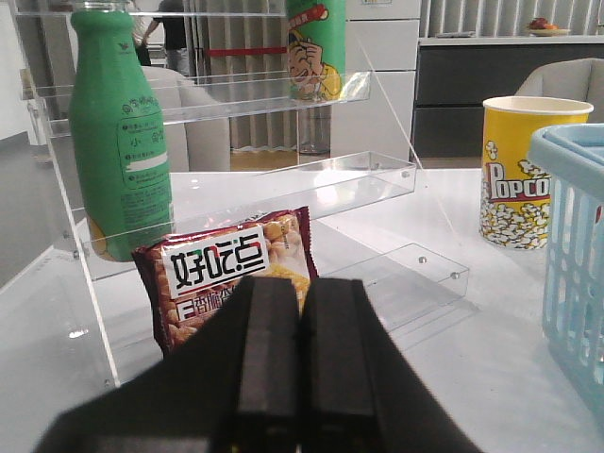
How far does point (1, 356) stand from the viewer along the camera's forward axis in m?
0.414

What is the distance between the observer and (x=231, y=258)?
0.348 metres

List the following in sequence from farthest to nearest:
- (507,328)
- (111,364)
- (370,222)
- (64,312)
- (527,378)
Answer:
(370,222), (64,312), (507,328), (527,378), (111,364)

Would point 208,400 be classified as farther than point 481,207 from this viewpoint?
No

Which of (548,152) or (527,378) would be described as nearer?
(548,152)

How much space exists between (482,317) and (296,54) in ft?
1.089

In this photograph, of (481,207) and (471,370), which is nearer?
(471,370)

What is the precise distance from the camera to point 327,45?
0.491 m

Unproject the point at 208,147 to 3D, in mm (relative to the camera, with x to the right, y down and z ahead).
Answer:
(-348, -213, 1703)

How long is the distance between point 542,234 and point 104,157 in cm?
51.0

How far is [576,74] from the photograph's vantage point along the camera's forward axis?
67.27 inches

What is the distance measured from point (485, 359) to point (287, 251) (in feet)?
0.641

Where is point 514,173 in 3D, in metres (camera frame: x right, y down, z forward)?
(0.253, -0.039, 0.555)

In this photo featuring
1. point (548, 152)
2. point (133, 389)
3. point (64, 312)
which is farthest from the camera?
point (64, 312)

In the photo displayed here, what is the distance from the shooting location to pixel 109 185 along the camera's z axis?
0.337 metres

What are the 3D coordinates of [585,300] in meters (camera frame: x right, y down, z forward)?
(0.204, 0.069, 0.337)

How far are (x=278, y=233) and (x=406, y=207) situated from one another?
1.365 feet

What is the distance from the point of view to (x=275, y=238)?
0.369 metres

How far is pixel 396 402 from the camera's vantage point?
0.237 feet

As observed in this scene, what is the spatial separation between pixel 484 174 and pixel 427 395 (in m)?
0.565

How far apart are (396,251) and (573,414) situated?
0.281 metres

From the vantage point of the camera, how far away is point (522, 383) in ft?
1.221

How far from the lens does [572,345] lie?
1.195ft
